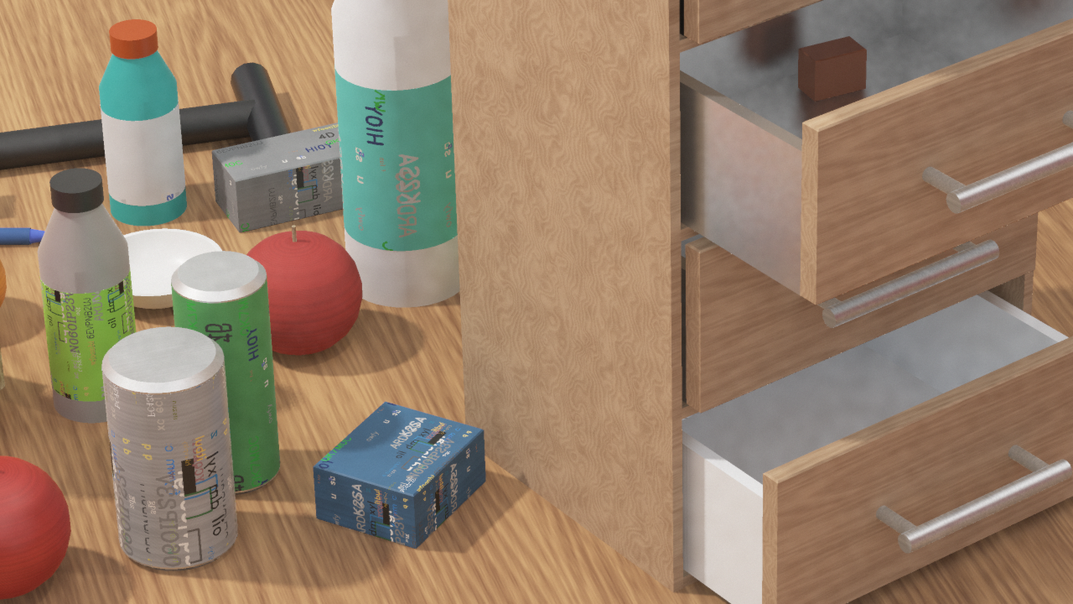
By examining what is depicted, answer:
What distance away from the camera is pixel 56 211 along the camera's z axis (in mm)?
2131

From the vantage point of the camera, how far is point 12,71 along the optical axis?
257.6cm

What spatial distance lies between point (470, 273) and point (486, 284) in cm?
1.5

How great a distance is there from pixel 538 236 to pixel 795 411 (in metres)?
0.229

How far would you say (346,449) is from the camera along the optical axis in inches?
81.99

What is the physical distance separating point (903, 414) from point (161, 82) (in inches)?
23.80

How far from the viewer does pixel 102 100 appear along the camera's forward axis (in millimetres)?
2350

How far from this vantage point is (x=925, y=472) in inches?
78.18

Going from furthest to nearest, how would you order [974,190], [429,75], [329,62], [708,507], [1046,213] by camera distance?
[329,62] > [1046,213] > [429,75] > [708,507] > [974,190]

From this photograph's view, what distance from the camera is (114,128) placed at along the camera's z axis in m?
2.352

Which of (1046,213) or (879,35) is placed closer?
(879,35)

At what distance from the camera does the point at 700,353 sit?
6.352ft

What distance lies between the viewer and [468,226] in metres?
2.070

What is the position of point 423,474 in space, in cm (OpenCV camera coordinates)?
(-6.2, 9.5, 205.8)

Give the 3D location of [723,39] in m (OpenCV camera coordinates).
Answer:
(0.101, -0.142, 2.004)

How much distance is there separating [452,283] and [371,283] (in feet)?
0.164

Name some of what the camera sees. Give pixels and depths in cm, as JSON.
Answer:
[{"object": "hammer", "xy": [195, 125], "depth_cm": 245.9}, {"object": "bottle", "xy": [83, 292], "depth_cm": 213.5}]

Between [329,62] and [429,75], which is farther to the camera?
[329,62]
